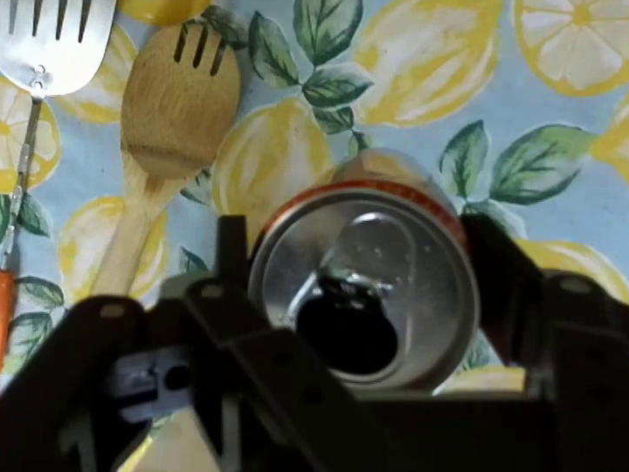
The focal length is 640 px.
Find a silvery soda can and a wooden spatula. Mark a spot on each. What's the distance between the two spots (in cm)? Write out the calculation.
Silvery soda can: pixel (362, 281), depth ≈ 15.1 cm
Wooden spatula: pixel (183, 80), depth ≈ 35.9 cm
Offset across the image ≈ 9.8 cm
Depth offset = 35.9 - 15.1 = 20.8 cm
Straight-line distance = √(offset across the image² + depth offset²) = √(9.8² + 20.8²) = 23.0 cm
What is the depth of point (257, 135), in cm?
36.7
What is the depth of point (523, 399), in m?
0.10
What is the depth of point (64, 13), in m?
0.35
